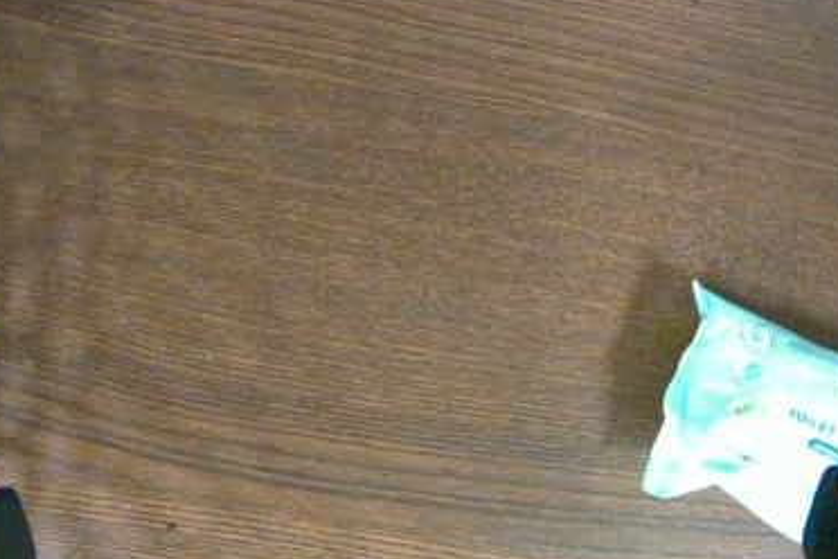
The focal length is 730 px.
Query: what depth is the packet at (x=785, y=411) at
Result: 26.5 centimetres
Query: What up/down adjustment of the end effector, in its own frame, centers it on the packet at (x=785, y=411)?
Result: Down by 9.2 centimetres
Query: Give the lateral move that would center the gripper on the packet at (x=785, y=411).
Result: Right by 14.0 centimetres
